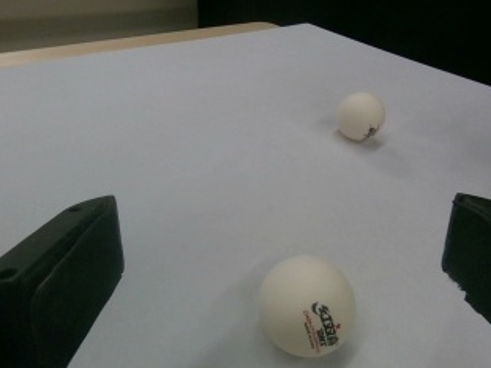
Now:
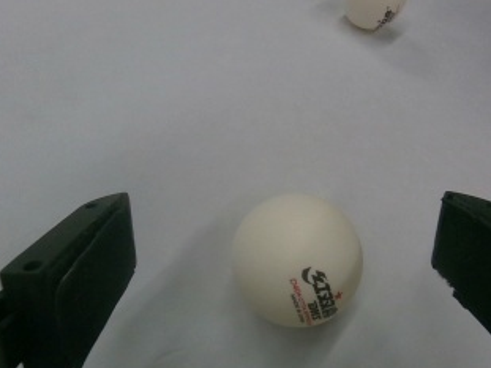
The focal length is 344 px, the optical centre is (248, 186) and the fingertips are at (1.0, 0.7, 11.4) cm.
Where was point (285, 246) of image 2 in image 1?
[298, 289]
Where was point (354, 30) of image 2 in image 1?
[346, 141]
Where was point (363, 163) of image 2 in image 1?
[357, 241]
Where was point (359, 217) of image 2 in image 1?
[355, 282]
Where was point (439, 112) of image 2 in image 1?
[417, 203]
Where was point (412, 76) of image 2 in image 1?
[394, 176]
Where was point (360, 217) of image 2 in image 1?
[356, 282]
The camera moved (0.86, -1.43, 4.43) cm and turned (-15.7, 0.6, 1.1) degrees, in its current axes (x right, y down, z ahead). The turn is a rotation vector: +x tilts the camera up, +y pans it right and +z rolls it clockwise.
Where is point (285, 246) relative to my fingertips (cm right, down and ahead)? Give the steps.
Match in image 1: (298, 289)
Lens distortion: small
Corrected for the turn = (298, 289) rotated by (15.7, -0.6, -1.1) degrees = (293, 191)
Shift in y = 191 - 246 = -55 px
Pixels from centre = 191 - 186 = 5 px
Depth = (focal length * move down - pixels from centre * move ahead) / shift = (344 * (-1.43) - 5 * 4.43) / (-55) = (-491.92 - 22.15) / (-55) = -514.07 / (-55) = 9.3 cm
Right of the camera = (x - centre x) * depth / focal length = (285 - 248) * 9.3 / 344 = 1.0 cm
Down from the camera = (y - centre y) * depth / focal length = (246 - 186) * 9.3 / 344 = 1.6 cm
Offset = (right, down, depth) - fingertips = (1.0, 1.6, 9.3) - (1.0, 0.7, 11.4) = (0.0, 0.9, -2.1) cm
Would closing now pinch that exact spot? yes
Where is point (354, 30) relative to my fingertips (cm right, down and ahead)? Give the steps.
Match in image 1: (346, 141)
Lens distortion: small
Corrected for the turn = (346, 141) rotated by (15.7, -0.6, -1.1) degrees = (348, 37)
Shift in y = 37 - 30 = 7 px, too small to triangulate
Depth by eye ~ 23.2 cm
Right of the camera = (x - centre x) * depth / focal length = (354 - 248) * 23.2 / 344 = 7.1 cm
Down from the camera = (y - centre y) * depth / focal length = (30 - 186) * 23.2 / 344 = -10.5 cm
Offset = (right, down, depth) - fingertips = (7.1, -10.5, 23.2) - (1.0, 0.7, 11.4) = (6.1, -11.2, 11.8) cm
Would closing now pinch that exact spot? no
